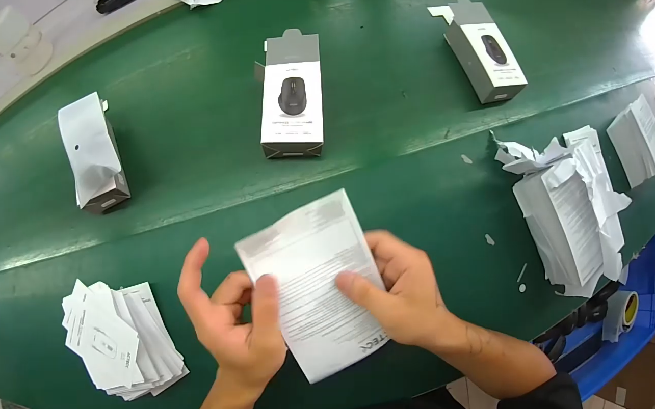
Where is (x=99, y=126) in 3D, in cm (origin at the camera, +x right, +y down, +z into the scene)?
(-29.5, -10.0, 32.0)

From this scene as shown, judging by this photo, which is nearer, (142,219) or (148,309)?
(148,309)

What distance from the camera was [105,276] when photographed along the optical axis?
353mm

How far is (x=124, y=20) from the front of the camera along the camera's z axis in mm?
436

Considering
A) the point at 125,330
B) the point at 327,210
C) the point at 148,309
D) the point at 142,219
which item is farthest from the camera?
the point at 142,219

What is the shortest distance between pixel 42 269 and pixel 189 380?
0.31m

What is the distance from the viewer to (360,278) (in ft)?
0.84

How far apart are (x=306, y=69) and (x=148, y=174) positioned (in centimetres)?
27.1

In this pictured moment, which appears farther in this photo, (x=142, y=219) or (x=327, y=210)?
(x=142, y=219)

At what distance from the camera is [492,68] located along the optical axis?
0.36m

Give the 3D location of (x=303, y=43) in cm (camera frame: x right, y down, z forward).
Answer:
(-2.6, -20.7, 36.5)

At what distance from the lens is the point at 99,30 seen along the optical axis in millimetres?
435

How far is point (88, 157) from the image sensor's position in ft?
0.99

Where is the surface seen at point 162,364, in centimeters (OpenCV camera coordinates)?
(-19.4, 20.3, 30.9)

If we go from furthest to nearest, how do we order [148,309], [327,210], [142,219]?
[142,219], [148,309], [327,210]

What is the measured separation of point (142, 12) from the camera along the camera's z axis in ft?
1.43

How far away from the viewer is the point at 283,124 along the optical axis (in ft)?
1.14

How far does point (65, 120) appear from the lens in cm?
30.8

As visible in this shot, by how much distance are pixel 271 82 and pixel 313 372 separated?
0.33m

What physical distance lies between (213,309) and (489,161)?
14.59 inches

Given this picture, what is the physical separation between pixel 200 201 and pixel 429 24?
1.453 feet

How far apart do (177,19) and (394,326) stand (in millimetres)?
562

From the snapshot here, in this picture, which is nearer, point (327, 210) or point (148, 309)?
point (327, 210)
